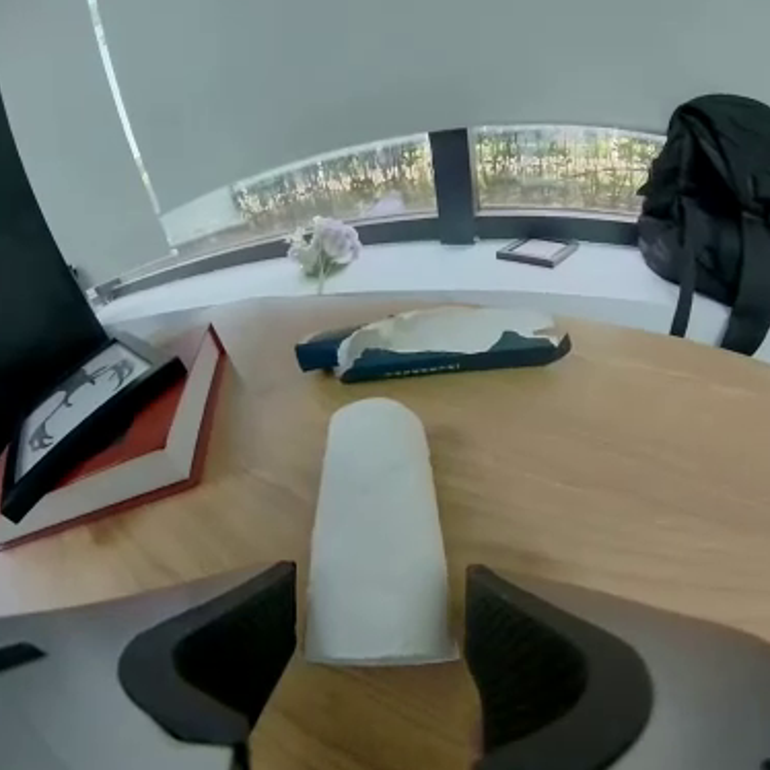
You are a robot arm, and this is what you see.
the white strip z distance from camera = 4 inches
